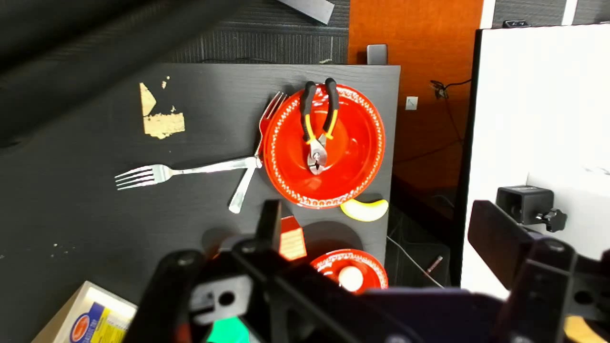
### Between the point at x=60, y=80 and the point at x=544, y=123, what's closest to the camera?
The point at x=60, y=80.

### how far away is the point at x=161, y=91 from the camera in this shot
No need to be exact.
About 0.45m.

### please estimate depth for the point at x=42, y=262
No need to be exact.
About 0.47m.

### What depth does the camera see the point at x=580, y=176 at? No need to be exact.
About 0.73m.

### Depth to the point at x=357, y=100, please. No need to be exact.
About 0.48m.

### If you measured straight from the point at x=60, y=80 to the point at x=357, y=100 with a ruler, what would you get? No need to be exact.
About 0.37m.

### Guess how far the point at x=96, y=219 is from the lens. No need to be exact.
About 0.48m.

